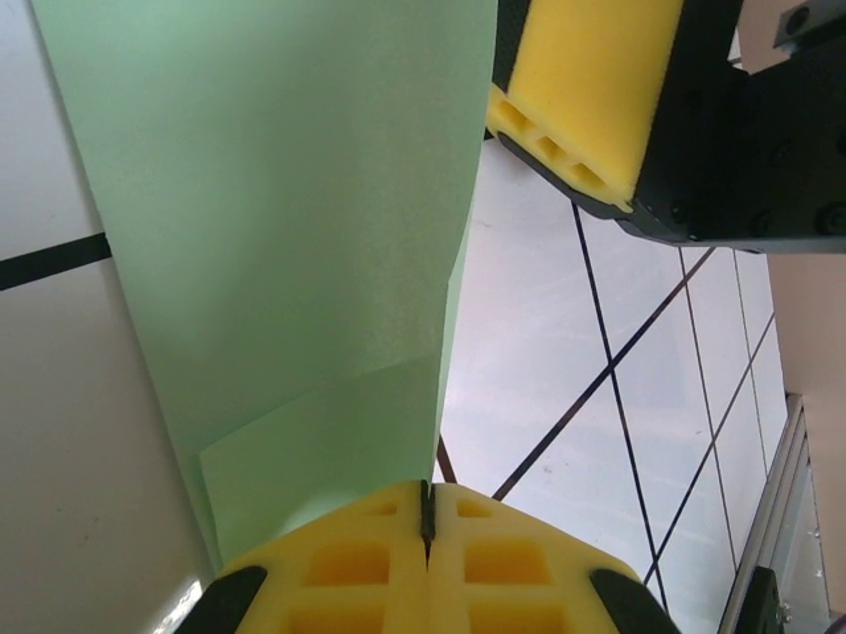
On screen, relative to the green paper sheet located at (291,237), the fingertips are lower.
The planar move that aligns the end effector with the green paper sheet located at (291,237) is 27 millimeters left and 42 millimeters up.
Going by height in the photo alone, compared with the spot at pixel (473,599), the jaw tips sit higher.
